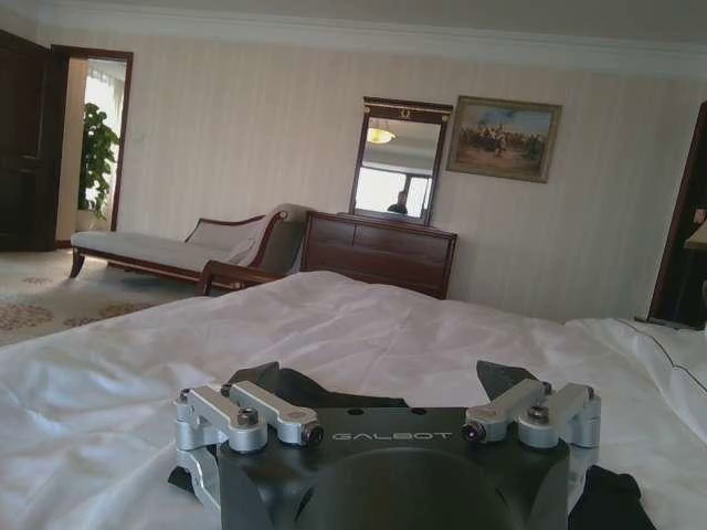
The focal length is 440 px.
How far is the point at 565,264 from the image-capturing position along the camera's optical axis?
331.8 centimetres

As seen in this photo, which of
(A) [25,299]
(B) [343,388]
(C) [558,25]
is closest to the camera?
(B) [343,388]

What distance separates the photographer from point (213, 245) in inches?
147.18

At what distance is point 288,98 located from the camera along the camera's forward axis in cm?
364.8

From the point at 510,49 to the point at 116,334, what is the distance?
350.2 cm

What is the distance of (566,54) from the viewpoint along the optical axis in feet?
10.496

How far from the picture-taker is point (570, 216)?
3.284 meters

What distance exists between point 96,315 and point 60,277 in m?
0.978

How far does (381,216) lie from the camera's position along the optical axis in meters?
3.557

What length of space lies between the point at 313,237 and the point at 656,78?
271.1 cm

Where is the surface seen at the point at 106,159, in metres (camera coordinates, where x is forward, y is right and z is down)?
(4.780, -2.732, -1.215)

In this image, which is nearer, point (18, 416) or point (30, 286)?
point (18, 416)

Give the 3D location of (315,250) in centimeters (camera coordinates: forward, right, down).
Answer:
(326.5, -29.4, -14.8)

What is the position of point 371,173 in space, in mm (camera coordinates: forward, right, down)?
(3539, 137, -778)

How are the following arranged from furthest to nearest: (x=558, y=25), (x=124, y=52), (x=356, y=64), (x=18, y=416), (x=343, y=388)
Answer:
(x=124, y=52) → (x=356, y=64) → (x=558, y=25) → (x=343, y=388) → (x=18, y=416)

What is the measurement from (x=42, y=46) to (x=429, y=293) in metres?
4.069

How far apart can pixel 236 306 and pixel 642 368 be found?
102.9 cm

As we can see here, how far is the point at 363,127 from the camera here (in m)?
3.505

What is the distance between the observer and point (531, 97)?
3.272 metres

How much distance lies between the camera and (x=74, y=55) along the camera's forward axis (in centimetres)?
400.4

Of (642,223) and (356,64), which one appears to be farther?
(356,64)

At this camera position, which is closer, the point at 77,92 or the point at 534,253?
the point at 534,253

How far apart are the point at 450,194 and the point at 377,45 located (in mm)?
1328
